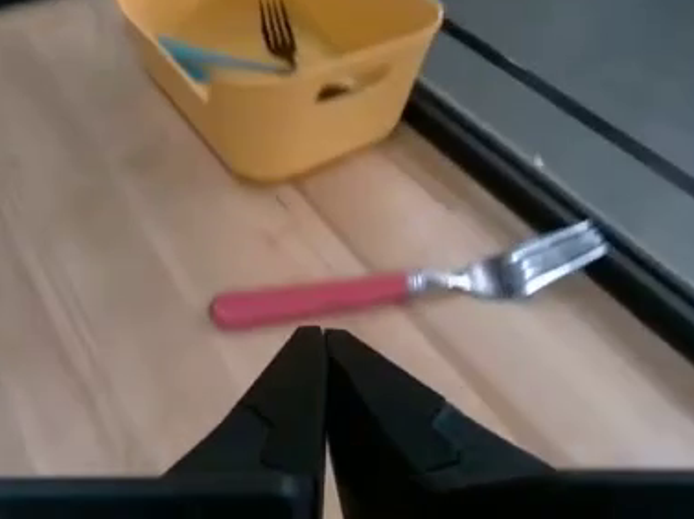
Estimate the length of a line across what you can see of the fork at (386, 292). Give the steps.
True size ~ 19.5 cm
Endpoints: (220, 326), (606, 249)
Size in the image = sqrt((606 - 220)**2 + (326 - 249)**2) = 394 px
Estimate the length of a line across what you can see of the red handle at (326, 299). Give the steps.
True size ~ 9.7 cm
Endpoints: (210, 313), (408, 290)
Size in the image = sqrt((408 - 210)**2 + (313 - 290)**2) = 199 px
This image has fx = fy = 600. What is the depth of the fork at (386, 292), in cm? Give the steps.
Depth = focal length * true size / size in the image = 600 * 19.5 / 394 = 29.7 cm
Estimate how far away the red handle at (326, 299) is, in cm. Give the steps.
Depth = focal length * true size / size in the image = 600 * 9.7 / 199 = 29.2 cm
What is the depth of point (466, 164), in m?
0.36
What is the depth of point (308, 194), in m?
0.35
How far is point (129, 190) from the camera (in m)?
0.35
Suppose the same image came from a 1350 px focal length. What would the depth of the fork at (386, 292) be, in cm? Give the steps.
Depth = focal length * true size / size in the image = 1350 * 19.5 / 394 = 66.8 cm
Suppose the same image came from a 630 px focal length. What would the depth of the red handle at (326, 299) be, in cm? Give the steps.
Depth = focal length * true size / size in the image = 630 * 9.7 / 199 = 30.7 cm
